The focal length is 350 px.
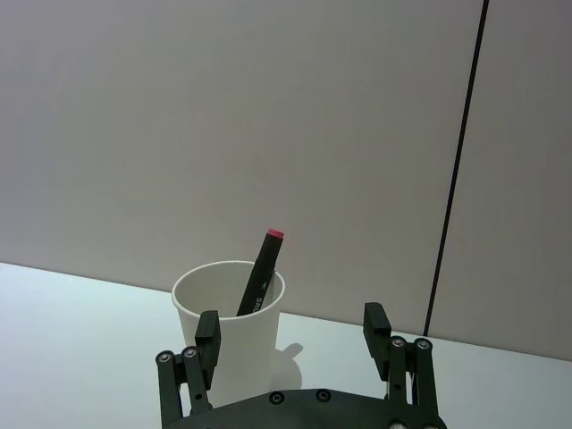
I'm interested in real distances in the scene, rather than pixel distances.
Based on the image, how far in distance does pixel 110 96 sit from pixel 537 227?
0.465 metres

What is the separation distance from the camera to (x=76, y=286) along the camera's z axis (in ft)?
1.581

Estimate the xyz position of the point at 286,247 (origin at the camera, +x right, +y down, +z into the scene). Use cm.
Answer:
(0.3, 3.7, 40.4)

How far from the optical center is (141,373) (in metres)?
0.355

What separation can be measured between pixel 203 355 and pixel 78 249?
1.418 ft

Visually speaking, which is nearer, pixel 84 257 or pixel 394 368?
pixel 394 368

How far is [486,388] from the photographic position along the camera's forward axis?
1.069 feet

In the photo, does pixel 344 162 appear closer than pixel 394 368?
No

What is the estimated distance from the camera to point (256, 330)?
25.1 centimetres

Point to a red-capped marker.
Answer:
[260,279]

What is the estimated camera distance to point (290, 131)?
0.358 meters

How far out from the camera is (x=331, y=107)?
0.340m

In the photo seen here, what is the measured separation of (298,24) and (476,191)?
0.746 ft

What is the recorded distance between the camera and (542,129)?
29.7 centimetres

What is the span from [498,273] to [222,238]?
0.298 metres

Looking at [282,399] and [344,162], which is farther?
[344,162]

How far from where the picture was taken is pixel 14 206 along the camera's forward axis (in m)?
0.495

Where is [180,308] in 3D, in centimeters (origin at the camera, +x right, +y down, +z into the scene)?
(-7.5, 6.8, 25.3)
